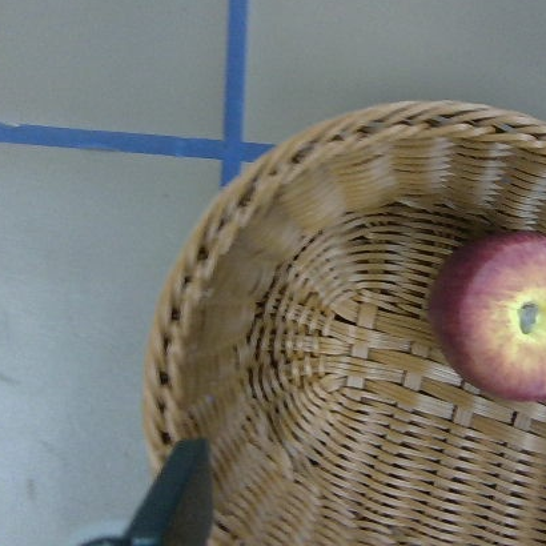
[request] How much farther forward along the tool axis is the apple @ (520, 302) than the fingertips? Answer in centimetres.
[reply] 9.5 cm
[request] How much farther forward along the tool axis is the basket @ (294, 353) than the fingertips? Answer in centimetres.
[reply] 14.3 cm
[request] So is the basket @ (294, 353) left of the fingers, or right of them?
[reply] left
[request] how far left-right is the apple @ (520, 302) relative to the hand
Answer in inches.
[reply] right 2.2 in
